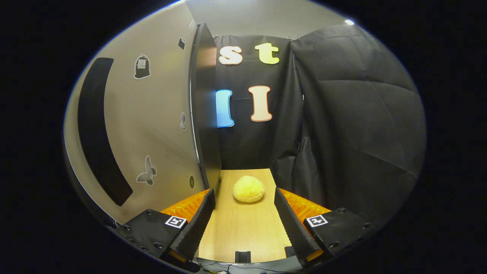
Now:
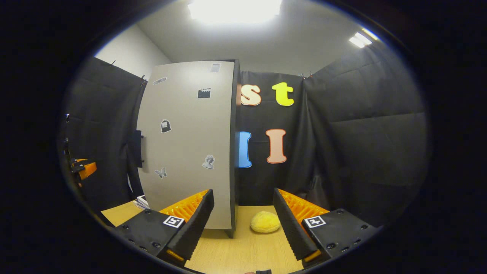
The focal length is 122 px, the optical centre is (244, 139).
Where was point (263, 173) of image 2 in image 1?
[246, 132]
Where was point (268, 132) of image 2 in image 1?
[250, 89]
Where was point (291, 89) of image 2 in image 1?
[276, 49]
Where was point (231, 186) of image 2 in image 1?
[202, 145]
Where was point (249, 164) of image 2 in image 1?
[230, 123]
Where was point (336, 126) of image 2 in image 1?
[325, 85]
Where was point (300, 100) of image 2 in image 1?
[287, 60]
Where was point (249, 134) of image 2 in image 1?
[229, 92]
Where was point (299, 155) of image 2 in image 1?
[286, 113]
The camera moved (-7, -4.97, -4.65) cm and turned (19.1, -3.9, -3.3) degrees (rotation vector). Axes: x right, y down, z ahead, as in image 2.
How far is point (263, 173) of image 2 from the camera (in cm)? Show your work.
Same point in image 1: (246, 132)
Lens distortion: too large to triangulate
Estimated depth ≈ 92.4 cm
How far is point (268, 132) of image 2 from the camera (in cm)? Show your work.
Same point in image 1: (250, 89)
Lens distortion: too large to triangulate
Estimated depth ≈ 97.6 cm
